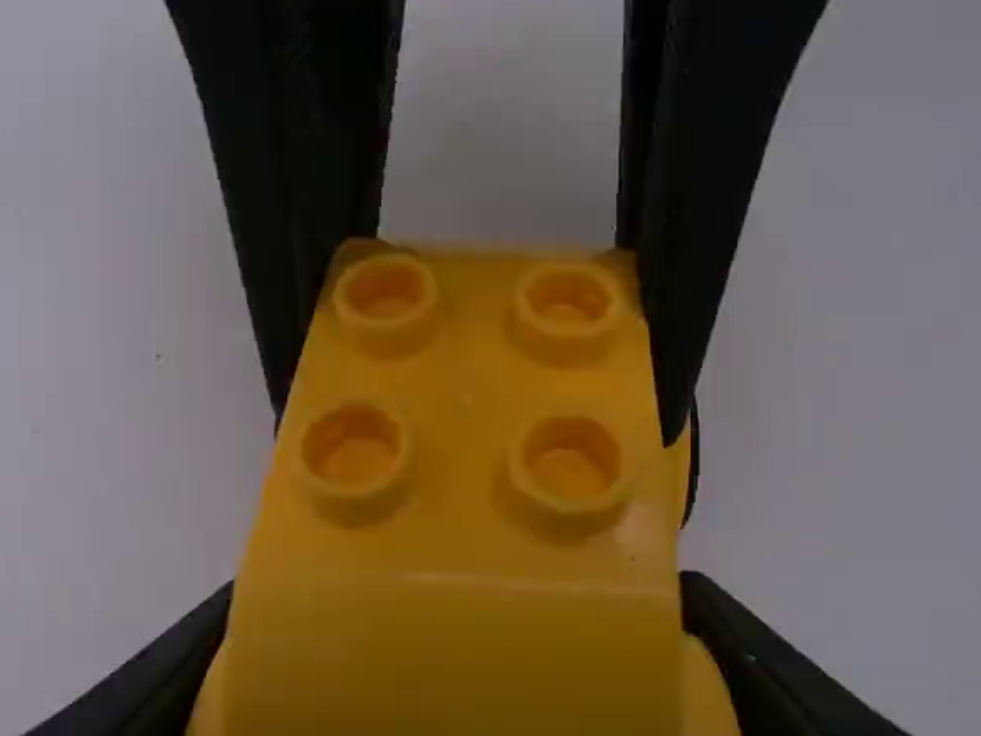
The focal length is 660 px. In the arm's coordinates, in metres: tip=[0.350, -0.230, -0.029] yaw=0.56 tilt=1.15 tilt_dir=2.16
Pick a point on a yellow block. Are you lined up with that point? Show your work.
Yellow block: pixel (457, 602)
Going straight down, the gripper lands at: (466, 612)
Offset right in the picture ≈ 0.003 m
Offset up in the picture ≈ -0.016 m
Picture right, in the arm's axes = (cos(yaw), sin(yaw)) = (cos(0.56), sin(0.56)) = (0.847, 0.531)
Picture up, in the arm's axes = (-sin(yaw), cos(yaw)) = (-0.531, 0.847)
Move = offset right × picture right + offset up × picture up = 0.003 × (0.847, 0.531) + (-0.016) × (-0.531, 0.847) = (0.011, -0.012) m
New position = tip + move = (0.350, -0.230) + (0.011, -0.012) = (0.361, -0.242) m
Distance to move = √(0.011² + (-0.012)²) = 0.016 m
Lined up (within 0.02 m)? 0.016 < 0.02, so yes
